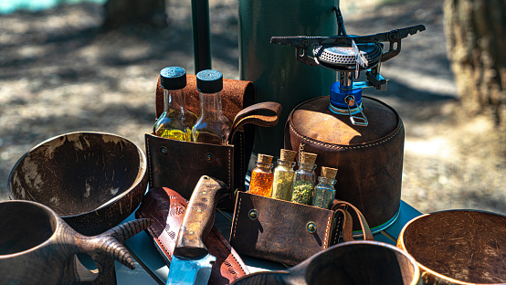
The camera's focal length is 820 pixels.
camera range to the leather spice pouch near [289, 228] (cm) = 75
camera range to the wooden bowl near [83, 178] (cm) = 86
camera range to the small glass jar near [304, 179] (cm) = 76
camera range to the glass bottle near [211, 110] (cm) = 81
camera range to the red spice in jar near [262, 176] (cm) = 78
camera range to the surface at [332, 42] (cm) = 78
